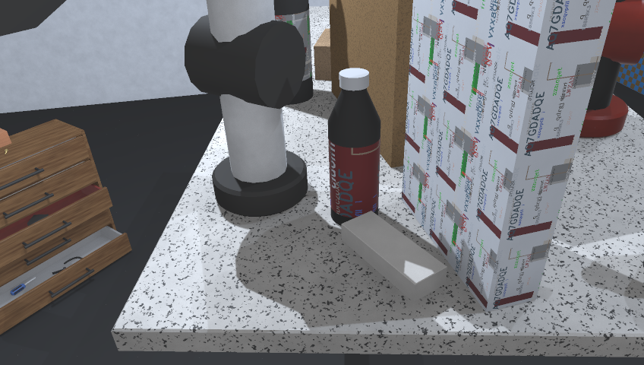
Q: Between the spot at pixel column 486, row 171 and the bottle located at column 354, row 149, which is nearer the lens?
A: The spot at pixel column 486, row 171.
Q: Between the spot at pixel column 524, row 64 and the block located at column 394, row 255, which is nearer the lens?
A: The spot at pixel column 524, row 64.
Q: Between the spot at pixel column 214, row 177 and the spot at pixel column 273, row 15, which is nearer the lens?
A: The spot at pixel column 273, row 15.
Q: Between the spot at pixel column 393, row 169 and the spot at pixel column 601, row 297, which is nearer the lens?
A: The spot at pixel column 601, row 297.
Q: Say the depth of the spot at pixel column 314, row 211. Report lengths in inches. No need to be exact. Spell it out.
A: Twenty-three inches.
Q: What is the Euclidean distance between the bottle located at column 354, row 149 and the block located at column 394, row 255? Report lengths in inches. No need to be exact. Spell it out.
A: Five inches.
